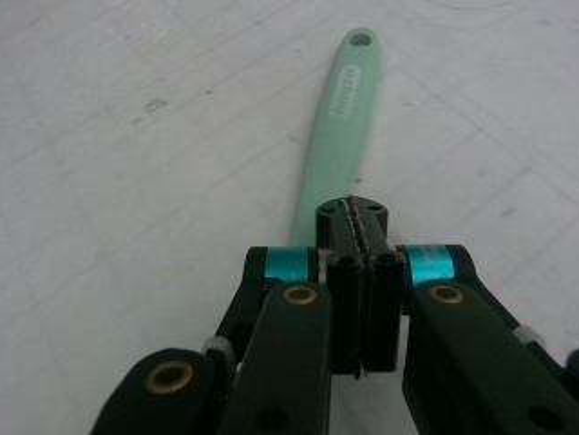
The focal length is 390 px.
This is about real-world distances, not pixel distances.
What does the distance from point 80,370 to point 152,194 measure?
54 millimetres

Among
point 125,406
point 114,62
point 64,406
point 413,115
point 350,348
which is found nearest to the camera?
point 125,406

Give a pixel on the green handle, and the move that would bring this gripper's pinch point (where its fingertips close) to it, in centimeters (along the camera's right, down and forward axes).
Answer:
(335,136), offset (0.1, -3.2, 1.4)

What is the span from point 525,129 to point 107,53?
0.162 metres

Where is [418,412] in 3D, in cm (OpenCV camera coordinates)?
(2.4, 3.5, 7.0)

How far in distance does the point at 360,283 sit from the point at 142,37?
0.151 metres

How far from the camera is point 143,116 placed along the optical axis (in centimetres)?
14.6

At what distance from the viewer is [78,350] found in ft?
0.358

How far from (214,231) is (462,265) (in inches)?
2.79

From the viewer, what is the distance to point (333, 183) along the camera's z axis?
0.119m

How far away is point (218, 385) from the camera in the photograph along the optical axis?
0.057m

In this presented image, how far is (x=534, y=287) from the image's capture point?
96 mm

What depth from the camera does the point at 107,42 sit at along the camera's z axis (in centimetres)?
17.1

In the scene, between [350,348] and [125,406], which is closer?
[125,406]

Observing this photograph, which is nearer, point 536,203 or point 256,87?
point 536,203

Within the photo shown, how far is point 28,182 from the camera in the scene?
0.140 metres

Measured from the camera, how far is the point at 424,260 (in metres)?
0.077

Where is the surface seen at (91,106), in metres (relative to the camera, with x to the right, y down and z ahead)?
(-0.075, -0.043, 0.153)
